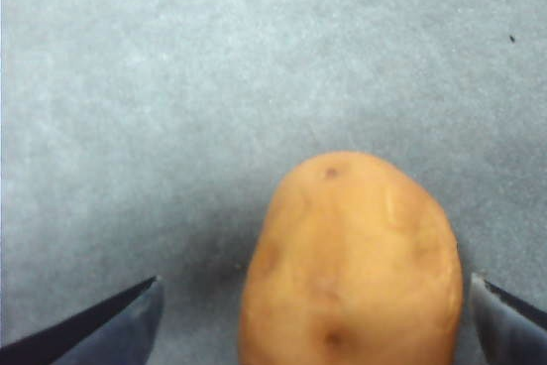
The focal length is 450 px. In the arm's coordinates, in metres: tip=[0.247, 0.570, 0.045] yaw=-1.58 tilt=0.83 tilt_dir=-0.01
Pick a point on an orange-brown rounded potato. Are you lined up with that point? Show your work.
Orange-brown rounded potato: at (353, 295)
Where the gripper would land, going straight down: (324, 288)
Gap right in the image ≈ 0.007 m
Gap up in the image ≈ -0.009 m
Image right, in the arm's axes = (cos(yaw), sin(yaw)) = (cos(-1.58), sin(-1.58)) = (-0.009, -1.000)
Image up, in the arm's axes = (-sin(yaw), cos(yaw)) = (1.000, -0.009)
Move = gap right × image right + gap up × image up = 0.007 × (-0.009, -1.000) + (-0.009) × (1.000, -0.009) = (-0.009, -0.007) m
Target = tip + move = (0.247, 0.570) + (-0.009, -0.007) = (0.238, 0.563) m
Distance to move = √((-0.009)² + (-0.007)²) = 0.011 m
Lined up (within 0.02 m)? 0.011 < 0.02, so yes
